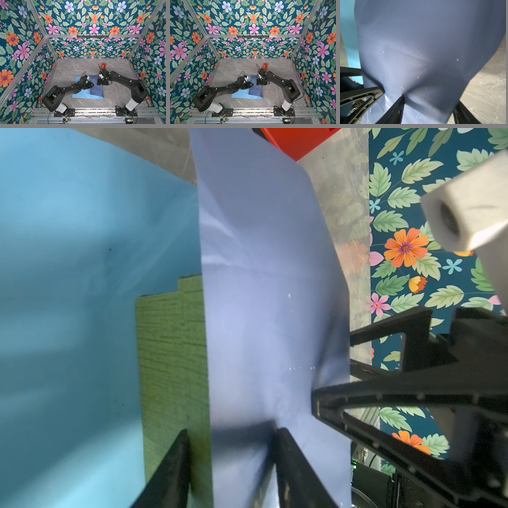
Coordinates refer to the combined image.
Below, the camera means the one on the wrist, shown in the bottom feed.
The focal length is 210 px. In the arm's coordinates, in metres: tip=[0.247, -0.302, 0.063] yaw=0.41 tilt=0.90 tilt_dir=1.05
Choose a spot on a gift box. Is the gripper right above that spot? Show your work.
Gift box: at (169, 358)
Going straight down, the gripper lands at: (234, 442)
Offset right in the picture ≈ -0.023 m
Offset up in the picture ≈ 0.035 m
Picture right, in the arm's axes = (cos(yaw), sin(yaw)) = (cos(0.41), sin(0.41)) = (0.917, 0.399)
Picture up, in the arm's axes = (-sin(yaw), cos(yaw)) = (-0.399, 0.917)
Move = offset right × picture right + offset up × picture up = -0.023 × (0.917, 0.399) + 0.035 × (-0.399, 0.917) = (-0.035, 0.023) m
Goal = tip + move = (0.247, -0.302) + (-0.035, 0.023) = (0.212, -0.279) m
Distance to move = √((-0.035)² + 0.023²) = 0.042 m
Lined up (within 0.02 m)? 0.042 ≥ 0.02, so no
